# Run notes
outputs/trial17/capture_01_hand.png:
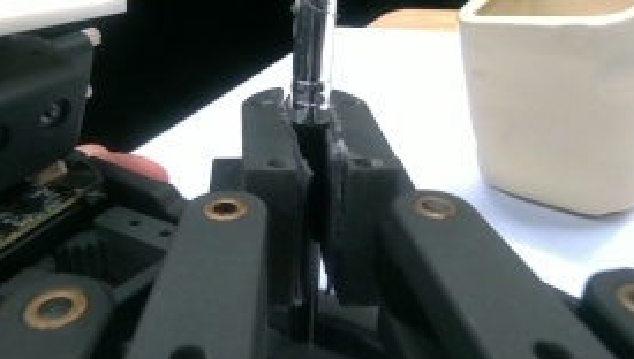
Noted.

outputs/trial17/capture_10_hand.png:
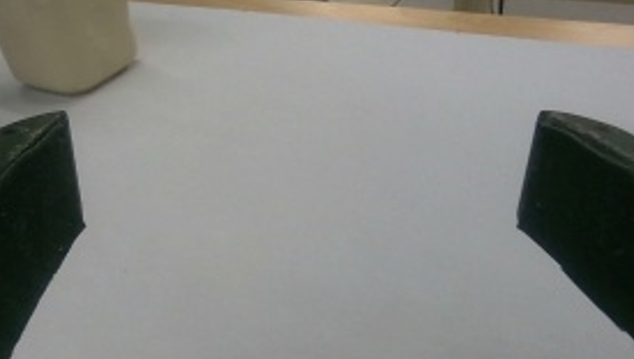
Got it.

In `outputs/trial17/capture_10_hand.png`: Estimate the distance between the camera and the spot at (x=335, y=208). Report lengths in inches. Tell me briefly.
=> Around 9.8in.
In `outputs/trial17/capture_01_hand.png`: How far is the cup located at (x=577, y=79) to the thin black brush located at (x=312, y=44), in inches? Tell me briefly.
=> 6.7in
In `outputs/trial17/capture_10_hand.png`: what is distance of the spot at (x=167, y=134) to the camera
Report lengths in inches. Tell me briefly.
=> 12.1in from the camera.
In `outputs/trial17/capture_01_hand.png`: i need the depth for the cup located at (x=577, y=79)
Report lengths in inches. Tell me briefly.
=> Depth: 8.7in.
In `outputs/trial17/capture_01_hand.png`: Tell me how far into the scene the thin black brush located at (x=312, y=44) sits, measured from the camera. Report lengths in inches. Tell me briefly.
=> Roughly 3.6in from the viewpoint.
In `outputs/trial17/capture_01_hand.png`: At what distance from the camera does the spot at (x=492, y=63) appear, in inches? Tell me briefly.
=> Around 9.6in.
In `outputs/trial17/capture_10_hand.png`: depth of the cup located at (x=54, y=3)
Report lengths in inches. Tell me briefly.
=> 12.1in or so.
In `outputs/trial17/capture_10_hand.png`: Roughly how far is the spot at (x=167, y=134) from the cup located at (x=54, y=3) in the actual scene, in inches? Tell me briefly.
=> 4.7in
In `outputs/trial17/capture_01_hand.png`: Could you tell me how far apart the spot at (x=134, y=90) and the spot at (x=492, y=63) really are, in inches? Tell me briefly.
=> Best guess: 39.6in.
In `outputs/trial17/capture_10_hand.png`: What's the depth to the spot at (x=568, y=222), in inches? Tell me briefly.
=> Around 3.5in.
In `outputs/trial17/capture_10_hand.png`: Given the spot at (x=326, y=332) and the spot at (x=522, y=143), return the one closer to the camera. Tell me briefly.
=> The spot at (x=326, y=332), I think.
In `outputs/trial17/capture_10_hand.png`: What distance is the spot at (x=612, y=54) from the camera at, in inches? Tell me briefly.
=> It's roughly 14.3in from the lens.
